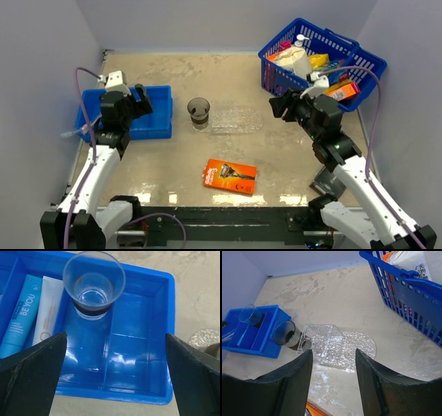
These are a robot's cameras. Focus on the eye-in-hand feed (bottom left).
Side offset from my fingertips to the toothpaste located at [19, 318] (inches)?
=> Something like 6.2 in to the left.
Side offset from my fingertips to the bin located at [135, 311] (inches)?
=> Something like 1.2 in to the right.
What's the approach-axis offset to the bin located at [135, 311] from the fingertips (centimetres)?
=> 14.9 cm from the fingertips.
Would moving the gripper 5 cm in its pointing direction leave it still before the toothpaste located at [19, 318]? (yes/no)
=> Yes.
